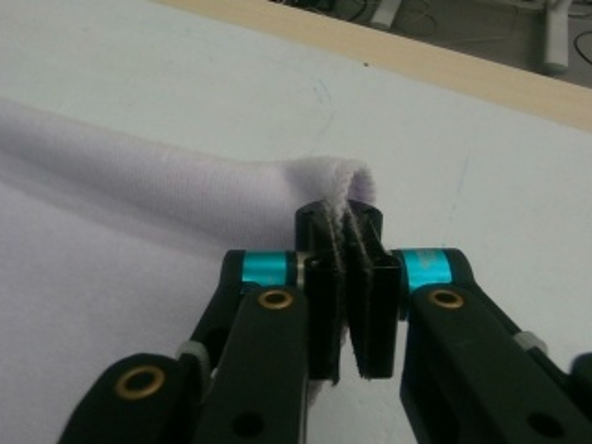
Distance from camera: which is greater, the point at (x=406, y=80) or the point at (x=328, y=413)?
the point at (x=406, y=80)

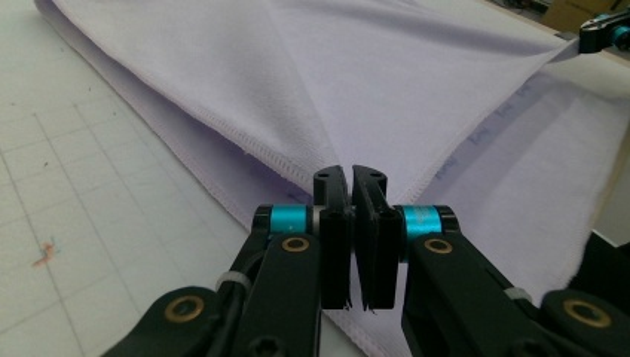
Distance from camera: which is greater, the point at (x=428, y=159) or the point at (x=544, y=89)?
the point at (x=544, y=89)

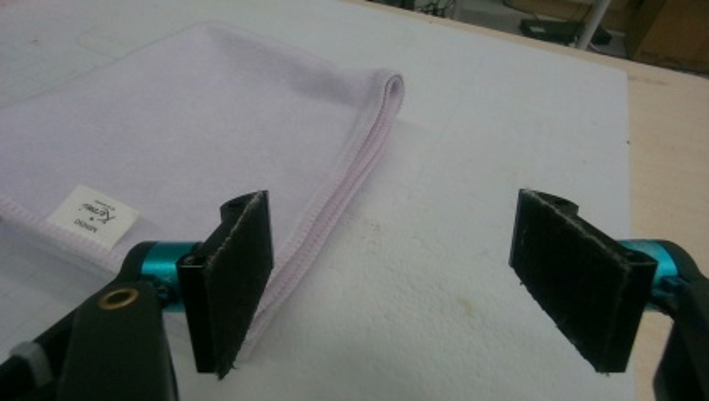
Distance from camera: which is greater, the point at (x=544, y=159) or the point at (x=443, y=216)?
the point at (x=544, y=159)

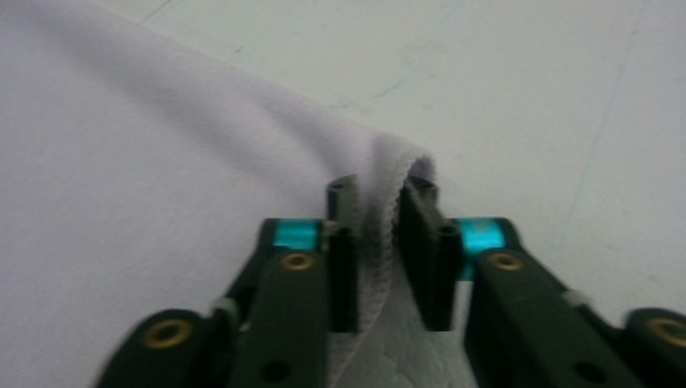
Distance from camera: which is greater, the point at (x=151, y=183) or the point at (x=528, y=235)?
the point at (x=151, y=183)

